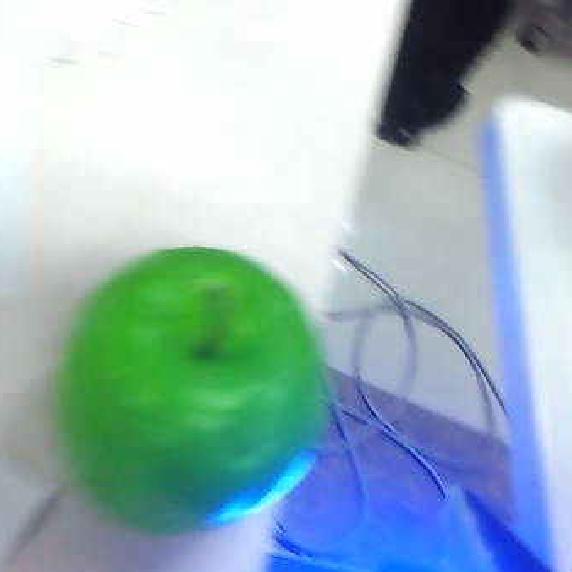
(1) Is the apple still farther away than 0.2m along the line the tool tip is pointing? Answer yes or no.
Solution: no
